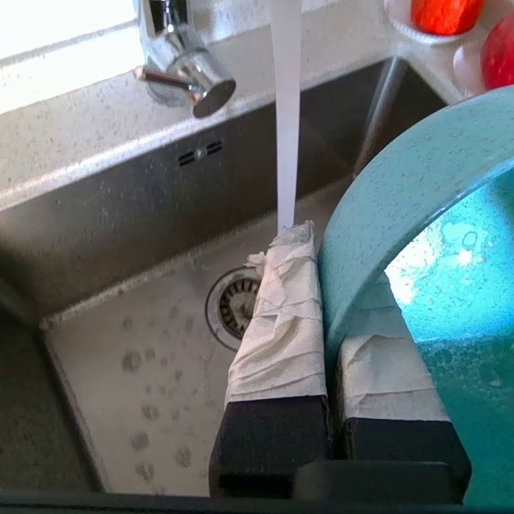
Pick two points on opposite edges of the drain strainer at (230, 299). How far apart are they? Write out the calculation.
Physical span: about 10.3 cm
Edge pixels: (220, 343), (239, 268)
Span in pixels = sqrt((239 - 220)^2 + (343 - 268)^2) = 77 px
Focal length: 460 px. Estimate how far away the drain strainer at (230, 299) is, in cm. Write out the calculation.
Depth = focal length * physical span / span in pixels = 460 * 10.3 / 77 = 61.5 cm
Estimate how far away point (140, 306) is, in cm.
58.1
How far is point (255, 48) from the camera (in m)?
0.49
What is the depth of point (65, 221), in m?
0.45
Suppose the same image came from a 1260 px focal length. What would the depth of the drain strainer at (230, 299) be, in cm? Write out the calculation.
Depth = focal length * physical span / span in pixels = 1260 * 10.3 / 77 = 168.5 cm
